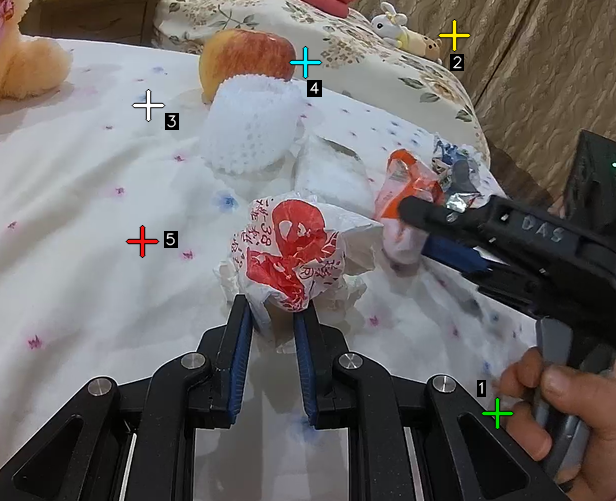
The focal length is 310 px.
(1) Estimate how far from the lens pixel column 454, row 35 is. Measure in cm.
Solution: 144.3
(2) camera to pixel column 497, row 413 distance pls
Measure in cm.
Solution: 15.8
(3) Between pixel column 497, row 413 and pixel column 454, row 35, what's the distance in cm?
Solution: 209.0
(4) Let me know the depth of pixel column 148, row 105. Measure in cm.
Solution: 22.0
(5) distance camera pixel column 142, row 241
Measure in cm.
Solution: 14.4
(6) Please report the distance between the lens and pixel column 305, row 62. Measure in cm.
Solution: 87.6
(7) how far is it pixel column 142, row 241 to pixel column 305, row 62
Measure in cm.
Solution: 95.4
